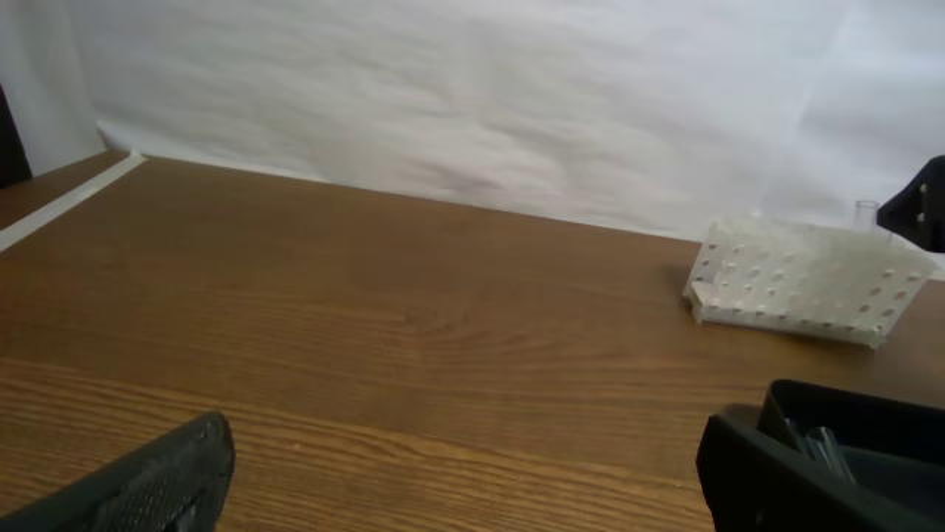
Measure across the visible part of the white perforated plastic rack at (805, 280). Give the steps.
Physical size ~ 10.1 cm
Edge pixels: (802, 333), (817, 226)
Size in the image = sqrt((817 - 802)**2 + (333 - 226)**2) = 108 px
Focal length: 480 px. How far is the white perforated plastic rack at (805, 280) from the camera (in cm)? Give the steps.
Depth = focal length * physical size / size in the image = 480 * 10.1 / 108 = 44.9 cm
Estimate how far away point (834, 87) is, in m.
0.52
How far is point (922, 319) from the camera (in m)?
0.51
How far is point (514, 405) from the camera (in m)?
0.34
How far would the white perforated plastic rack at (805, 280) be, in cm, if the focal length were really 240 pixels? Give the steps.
Depth = focal length * physical size / size in the image = 240 * 10.1 / 108 = 22.4 cm
